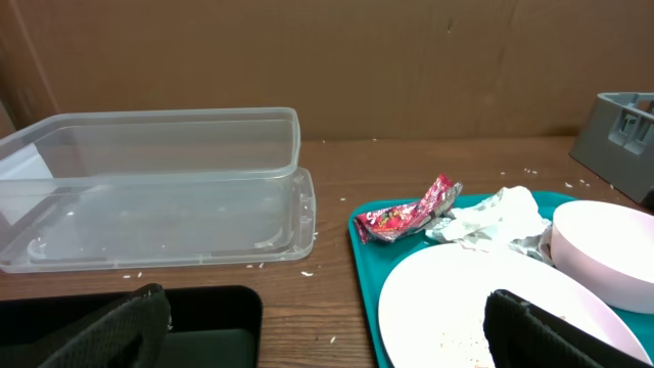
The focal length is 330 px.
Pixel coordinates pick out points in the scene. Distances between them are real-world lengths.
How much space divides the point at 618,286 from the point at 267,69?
0.52 metres

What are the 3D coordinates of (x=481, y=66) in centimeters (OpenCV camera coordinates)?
(26.4, -20.3, 56.5)

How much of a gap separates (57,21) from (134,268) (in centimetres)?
42.8

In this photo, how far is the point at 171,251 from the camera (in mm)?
350

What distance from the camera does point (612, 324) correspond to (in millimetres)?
257

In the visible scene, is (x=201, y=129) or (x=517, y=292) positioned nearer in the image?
(x=517, y=292)

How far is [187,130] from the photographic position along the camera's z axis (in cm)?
43.3

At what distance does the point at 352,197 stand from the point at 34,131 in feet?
1.28

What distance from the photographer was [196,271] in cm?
33.2

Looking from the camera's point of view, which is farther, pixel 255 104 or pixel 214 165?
pixel 255 104

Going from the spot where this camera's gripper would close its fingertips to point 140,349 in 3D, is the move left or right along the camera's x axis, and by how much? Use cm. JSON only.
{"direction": "left", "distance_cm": 4.6}

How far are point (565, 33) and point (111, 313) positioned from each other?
70.5 centimetres

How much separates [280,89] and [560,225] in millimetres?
445

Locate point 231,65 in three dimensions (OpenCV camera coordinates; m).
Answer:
(-0.159, -0.196, 0.544)

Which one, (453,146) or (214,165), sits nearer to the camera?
(214,165)

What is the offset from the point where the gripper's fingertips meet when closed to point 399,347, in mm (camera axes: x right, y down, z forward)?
(54, 86, 150)

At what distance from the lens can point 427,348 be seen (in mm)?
251

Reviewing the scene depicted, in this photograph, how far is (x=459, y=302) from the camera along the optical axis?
289 millimetres

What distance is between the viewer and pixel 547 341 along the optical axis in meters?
0.07

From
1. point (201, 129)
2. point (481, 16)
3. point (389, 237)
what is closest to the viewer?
point (389, 237)

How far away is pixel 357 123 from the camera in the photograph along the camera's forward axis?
60.7 cm

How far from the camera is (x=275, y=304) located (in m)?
0.30

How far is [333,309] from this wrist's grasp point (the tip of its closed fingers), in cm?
21.3

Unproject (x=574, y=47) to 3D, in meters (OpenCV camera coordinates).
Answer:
(0.420, -0.234, 0.558)

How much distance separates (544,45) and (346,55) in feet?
1.09

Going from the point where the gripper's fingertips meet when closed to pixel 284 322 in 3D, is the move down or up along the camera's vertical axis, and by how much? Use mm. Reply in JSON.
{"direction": "down", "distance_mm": 83}

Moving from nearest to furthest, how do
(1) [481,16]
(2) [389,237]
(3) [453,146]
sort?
(2) [389,237] < (1) [481,16] < (3) [453,146]
